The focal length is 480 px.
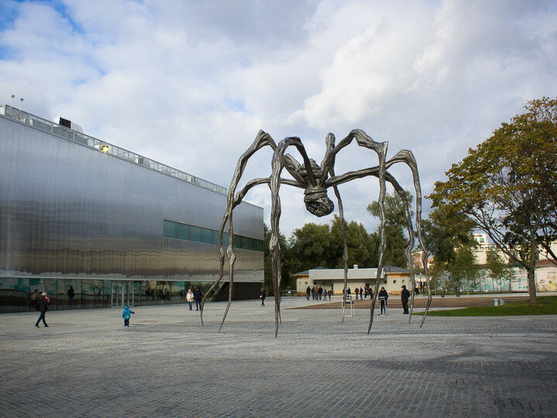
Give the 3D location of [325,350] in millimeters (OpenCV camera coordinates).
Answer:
(1055, 3162, 10936)

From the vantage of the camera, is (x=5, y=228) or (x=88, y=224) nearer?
(x=5, y=228)

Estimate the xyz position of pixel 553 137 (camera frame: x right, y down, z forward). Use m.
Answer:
(14.84, -3.89, 26.73)

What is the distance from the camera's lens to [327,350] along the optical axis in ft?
35.9

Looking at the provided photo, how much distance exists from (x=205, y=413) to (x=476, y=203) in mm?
24788

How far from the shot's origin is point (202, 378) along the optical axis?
7643 mm

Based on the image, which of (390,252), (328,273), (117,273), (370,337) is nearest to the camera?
(370,337)

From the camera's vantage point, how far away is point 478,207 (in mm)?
27437

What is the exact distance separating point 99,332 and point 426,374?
40.7 feet

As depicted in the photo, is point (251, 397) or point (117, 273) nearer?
point (251, 397)

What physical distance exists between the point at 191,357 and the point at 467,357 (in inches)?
216

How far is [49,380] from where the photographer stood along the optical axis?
25.1 feet

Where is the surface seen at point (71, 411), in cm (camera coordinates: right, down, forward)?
(-246, 241, 568)

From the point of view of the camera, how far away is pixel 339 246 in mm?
73672

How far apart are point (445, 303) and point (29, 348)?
32.2 metres

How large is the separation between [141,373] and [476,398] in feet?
17.2

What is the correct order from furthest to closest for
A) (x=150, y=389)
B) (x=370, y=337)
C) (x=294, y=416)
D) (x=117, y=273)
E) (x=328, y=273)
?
(x=328, y=273), (x=117, y=273), (x=370, y=337), (x=150, y=389), (x=294, y=416)

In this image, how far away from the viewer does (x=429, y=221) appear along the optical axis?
7043 centimetres

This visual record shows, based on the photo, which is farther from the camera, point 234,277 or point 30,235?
point 234,277

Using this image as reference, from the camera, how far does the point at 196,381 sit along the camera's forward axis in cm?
740

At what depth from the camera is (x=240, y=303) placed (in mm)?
47384

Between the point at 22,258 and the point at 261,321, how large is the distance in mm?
15447

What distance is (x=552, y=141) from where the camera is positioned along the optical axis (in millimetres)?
26783
